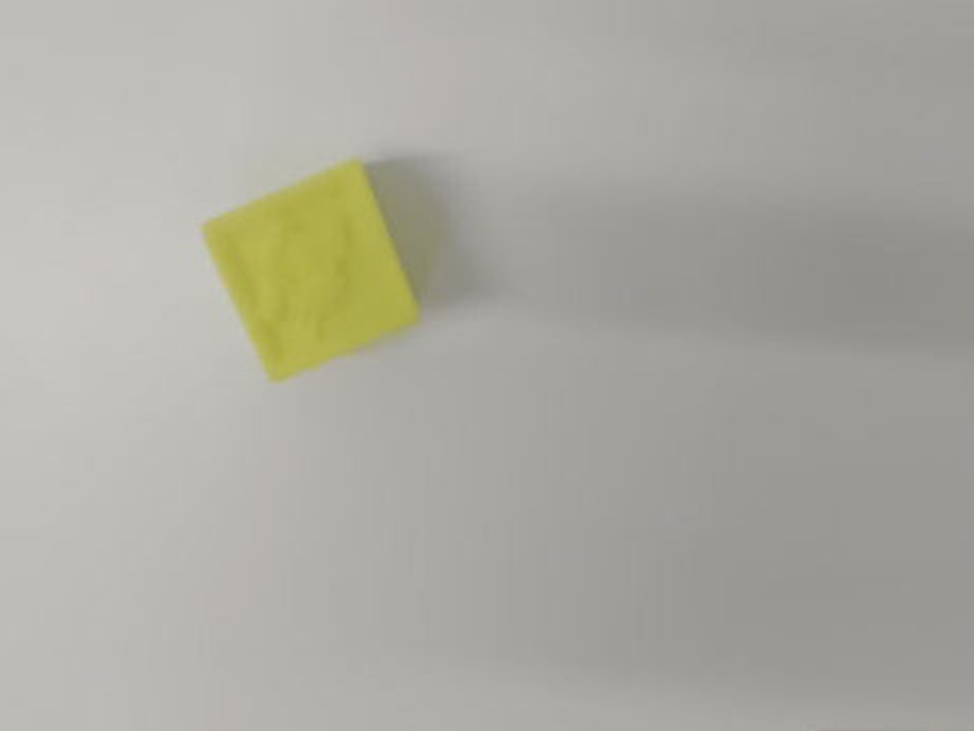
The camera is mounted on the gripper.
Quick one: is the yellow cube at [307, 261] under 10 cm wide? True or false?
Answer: True
